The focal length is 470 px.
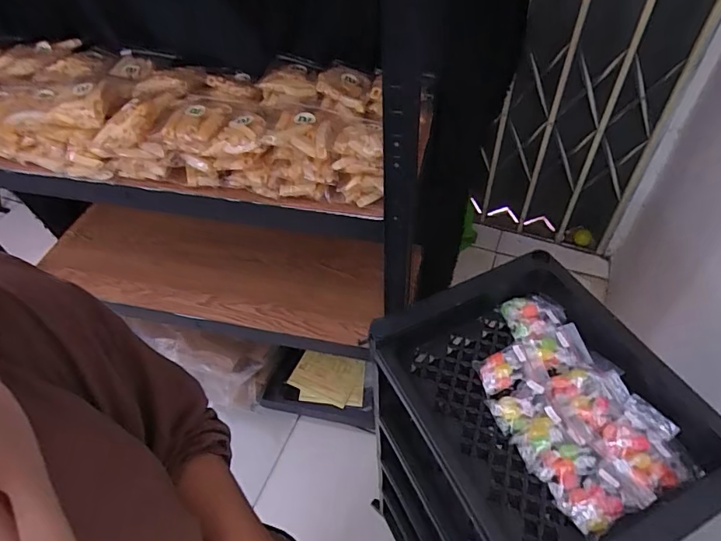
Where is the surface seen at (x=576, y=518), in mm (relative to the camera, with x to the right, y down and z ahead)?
(204, 233, 443)

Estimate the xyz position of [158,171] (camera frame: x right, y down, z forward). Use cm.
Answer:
(-30.8, -15.1, 71.5)

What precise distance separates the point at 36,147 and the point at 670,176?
168.6 centimetres

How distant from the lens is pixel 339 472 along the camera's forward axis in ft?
4.384

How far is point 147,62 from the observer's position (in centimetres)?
84.3

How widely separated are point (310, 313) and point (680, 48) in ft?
4.058

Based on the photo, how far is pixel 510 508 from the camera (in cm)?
46.0

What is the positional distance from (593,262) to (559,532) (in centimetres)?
163.3

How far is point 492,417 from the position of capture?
520 millimetres

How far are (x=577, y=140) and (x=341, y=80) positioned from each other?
117.7cm

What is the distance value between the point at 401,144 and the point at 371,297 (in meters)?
0.556

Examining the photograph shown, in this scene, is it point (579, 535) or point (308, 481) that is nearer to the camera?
point (579, 535)

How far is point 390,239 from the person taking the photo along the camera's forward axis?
0.698 m

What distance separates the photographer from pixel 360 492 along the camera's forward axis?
1288 millimetres

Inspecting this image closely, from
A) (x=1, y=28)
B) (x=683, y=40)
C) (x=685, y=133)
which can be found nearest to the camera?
(x=1, y=28)

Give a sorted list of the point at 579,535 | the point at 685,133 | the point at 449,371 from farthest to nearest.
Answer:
the point at 685,133, the point at 449,371, the point at 579,535

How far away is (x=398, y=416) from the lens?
73.7cm

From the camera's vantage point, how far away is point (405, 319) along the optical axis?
552 millimetres

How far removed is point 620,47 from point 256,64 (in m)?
1.083

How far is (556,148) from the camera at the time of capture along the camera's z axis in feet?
5.500

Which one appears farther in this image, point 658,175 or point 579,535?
point 658,175

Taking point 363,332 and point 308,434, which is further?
point 308,434

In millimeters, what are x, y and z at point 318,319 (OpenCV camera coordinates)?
(-90, 105, 1014)
